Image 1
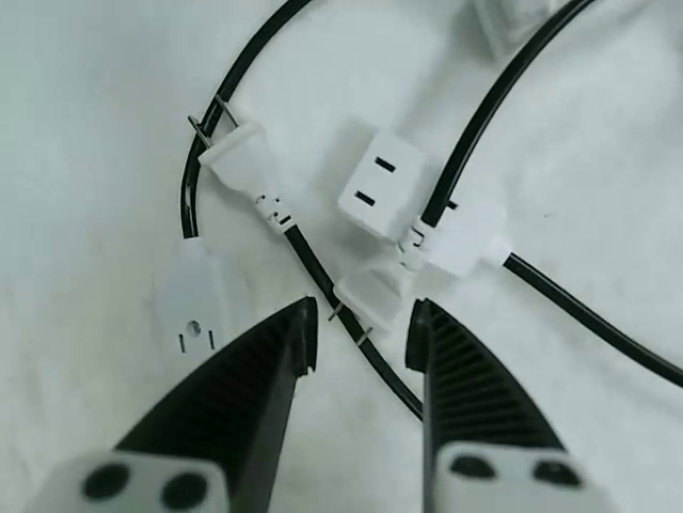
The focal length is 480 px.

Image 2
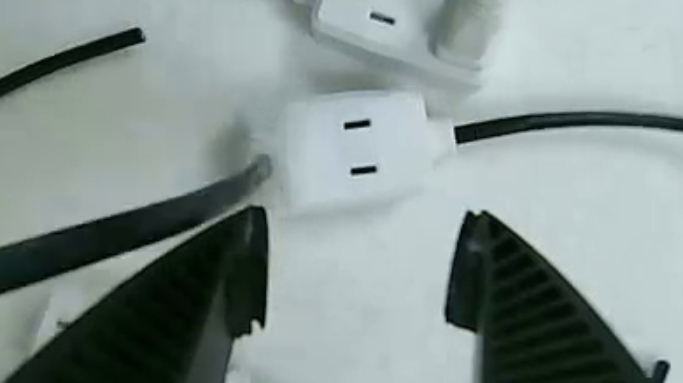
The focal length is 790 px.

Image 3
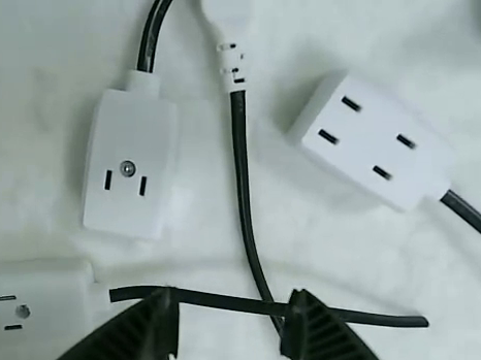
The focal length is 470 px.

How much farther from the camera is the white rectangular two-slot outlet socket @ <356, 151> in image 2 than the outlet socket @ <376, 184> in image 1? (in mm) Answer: 48 millimeters
